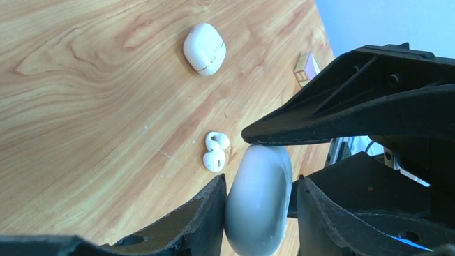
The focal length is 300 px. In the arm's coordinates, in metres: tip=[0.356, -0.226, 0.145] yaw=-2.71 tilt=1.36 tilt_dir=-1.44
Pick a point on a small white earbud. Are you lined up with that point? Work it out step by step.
Small white earbud: at (213, 159)
Where the gripper would land if it went straight down: (262, 180)
Offset right in the image ≈ 0.097 m, after correcting for the viewing angle (in raw pixels, the point is left of the landing spot)
Offset up in the image ≈ 0.051 m
Image right, in the arm's axes = (cos(yaw), sin(yaw)) = (cos(-2.71), sin(-2.71)) = (-0.908, -0.418)
Image up, in the arm's axes = (-sin(yaw), cos(yaw)) = (0.418, -0.908)
Move = offset right × image right + offset up × image up = 0.097 × (-0.908, -0.418) + 0.051 × (0.418, -0.908) = (-0.067, -0.087) m
New position = tip + move = (0.356, -0.226) + (-0.067, -0.087) = (0.289, -0.313) m
Length of the move = √((-0.067)² + (-0.087)²) = 0.110 m
Lined up (within 0.02 m)? 0.110 ≥ 0.02, so no
